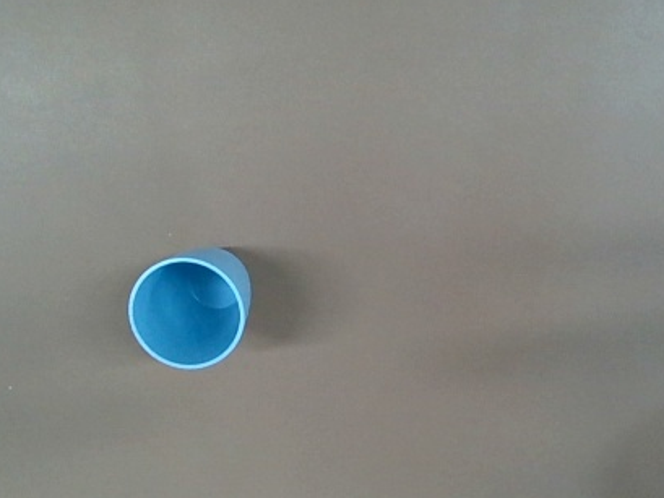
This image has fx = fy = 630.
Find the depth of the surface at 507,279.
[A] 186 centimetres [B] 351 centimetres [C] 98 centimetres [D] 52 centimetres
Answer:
D
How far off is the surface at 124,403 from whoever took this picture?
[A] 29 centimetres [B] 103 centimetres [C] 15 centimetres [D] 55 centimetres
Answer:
D
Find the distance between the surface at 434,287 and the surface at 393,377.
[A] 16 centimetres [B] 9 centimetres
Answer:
B
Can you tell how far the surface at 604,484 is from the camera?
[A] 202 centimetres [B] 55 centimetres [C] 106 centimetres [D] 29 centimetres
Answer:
B
